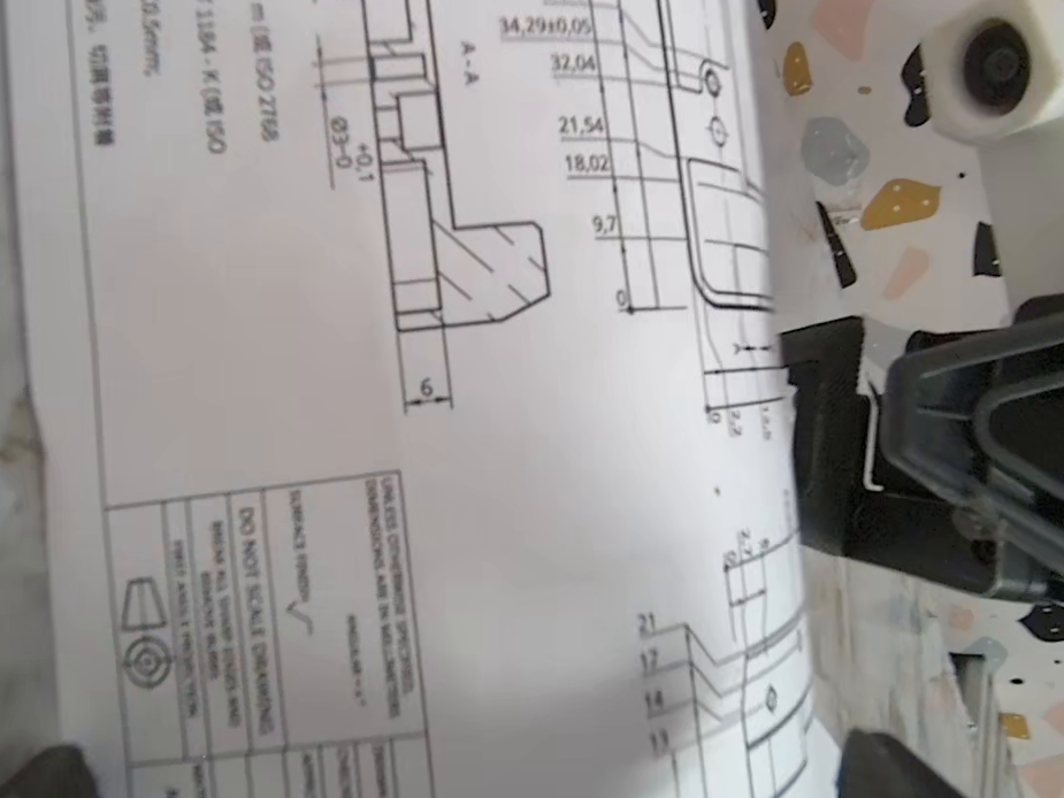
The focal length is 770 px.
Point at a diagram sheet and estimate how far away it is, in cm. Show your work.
Position in the image: (395, 340)
Endpoints: (29, 341), (768, 287)
Apparent span = sqrt((768 - 29)^2 + (341 - 287)^2) = 741 px
True span ≈ 11.3 cm
Distance from the camera = focal length * true span / apparent span = 770 * 11.3 / 741 = 11.7 cm
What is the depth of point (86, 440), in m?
0.102
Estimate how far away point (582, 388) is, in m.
0.113
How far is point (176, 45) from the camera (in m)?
0.108
